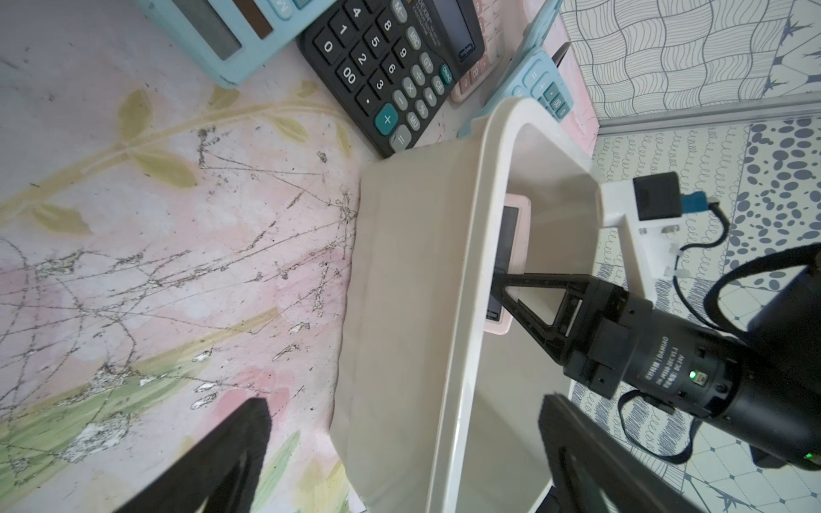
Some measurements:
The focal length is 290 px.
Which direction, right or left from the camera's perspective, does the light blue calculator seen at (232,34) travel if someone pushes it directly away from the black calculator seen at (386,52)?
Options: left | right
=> left
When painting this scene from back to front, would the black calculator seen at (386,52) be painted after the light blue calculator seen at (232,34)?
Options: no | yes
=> no
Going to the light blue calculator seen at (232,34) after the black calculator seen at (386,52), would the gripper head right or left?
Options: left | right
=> left
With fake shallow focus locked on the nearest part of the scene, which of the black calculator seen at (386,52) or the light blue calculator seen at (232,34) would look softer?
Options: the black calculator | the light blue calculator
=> the black calculator
